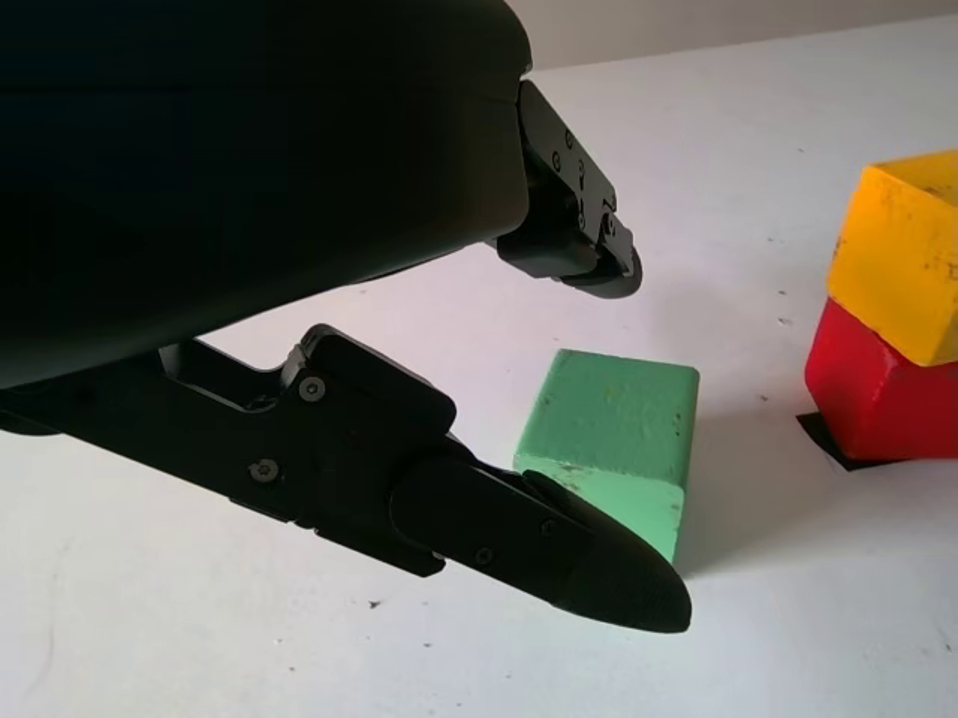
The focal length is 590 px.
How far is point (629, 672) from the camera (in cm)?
16.1
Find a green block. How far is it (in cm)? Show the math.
Pixel: (612, 453)
Edges: (520, 441), (689, 465)
Apparent span = sqrt((689 - 520)^2 + (465 - 441)^2) = 171 px
Physical span ≈ 4.5 cm
Distance from the camera = focal length * physical span / apparent span = 590 * 4.5 / 171 = 15.5 cm
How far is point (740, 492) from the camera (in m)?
0.204
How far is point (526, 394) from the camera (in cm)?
24.9
